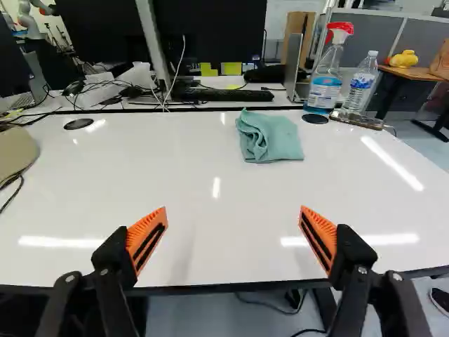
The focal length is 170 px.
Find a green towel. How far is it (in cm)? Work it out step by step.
Pixel: (268, 136)
Endpoints: (239, 136), (297, 132)
Size in the image = √((297 - 239)² + (136 - 132)²) = 58 px
True size ≈ 16.2 cm
Depth = focal length · true size / size in the image = 170 · 16.2 / 58 = 47.5 cm
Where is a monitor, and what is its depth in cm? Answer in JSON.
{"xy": [203, 31], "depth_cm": 60.9}
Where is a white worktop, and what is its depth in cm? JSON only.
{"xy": [175, 189], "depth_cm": 32.7}
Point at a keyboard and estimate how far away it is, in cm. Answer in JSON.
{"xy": [214, 94], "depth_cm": 71.8}
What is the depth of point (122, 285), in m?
0.110
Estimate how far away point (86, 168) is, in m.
0.383
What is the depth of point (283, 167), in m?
0.385
